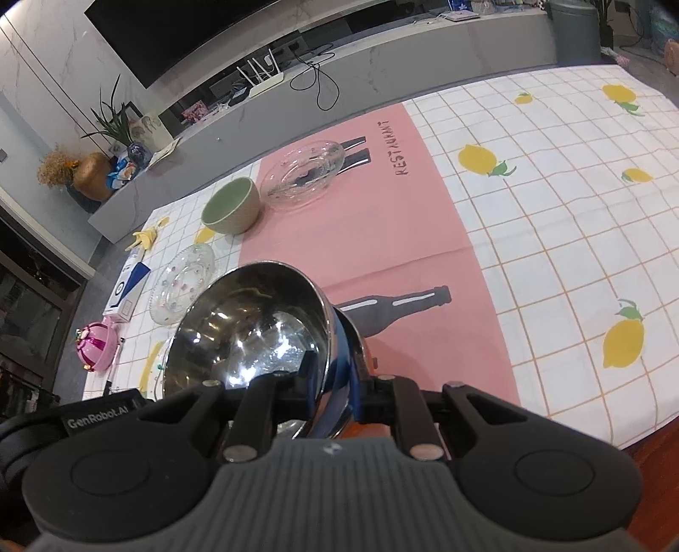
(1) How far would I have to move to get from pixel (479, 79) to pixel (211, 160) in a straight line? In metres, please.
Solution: 1.416 metres
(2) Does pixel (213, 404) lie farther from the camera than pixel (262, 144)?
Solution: No
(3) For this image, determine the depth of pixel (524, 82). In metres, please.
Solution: 0.395 metres
